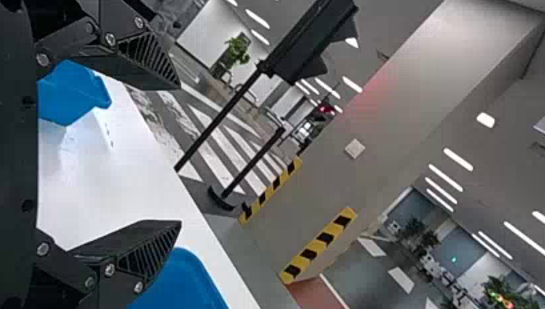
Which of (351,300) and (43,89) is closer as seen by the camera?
(43,89)

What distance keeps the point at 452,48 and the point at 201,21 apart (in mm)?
7723

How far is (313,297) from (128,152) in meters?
2.379

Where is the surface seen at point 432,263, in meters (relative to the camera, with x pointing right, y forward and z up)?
(5.446, 9.657, -3.702)

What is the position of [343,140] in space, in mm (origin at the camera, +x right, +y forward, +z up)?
(585, 2381, 116)

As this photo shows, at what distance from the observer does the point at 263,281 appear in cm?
209.7

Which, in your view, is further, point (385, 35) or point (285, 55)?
point (385, 35)

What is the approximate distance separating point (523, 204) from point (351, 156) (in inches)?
190.13

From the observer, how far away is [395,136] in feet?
7.124

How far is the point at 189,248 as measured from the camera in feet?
1.491

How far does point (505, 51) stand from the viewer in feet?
6.394

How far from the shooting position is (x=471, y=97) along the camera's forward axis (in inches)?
81.44

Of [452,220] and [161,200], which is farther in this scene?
[452,220]

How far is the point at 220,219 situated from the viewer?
7.915 feet

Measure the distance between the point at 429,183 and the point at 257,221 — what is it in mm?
7835

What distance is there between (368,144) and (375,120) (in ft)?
0.672

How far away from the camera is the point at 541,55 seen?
7.182 ft

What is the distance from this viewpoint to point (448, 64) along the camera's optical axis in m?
2.123

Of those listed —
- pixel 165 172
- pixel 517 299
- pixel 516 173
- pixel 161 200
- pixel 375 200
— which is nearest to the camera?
pixel 161 200

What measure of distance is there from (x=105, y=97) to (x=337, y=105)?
8240 mm

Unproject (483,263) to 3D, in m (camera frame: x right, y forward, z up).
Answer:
(7.025, 9.397, -3.628)

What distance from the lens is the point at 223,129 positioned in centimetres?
536.4

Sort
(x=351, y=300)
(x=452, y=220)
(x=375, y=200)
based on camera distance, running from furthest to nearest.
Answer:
1. (x=452, y=220)
2. (x=351, y=300)
3. (x=375, y=200)
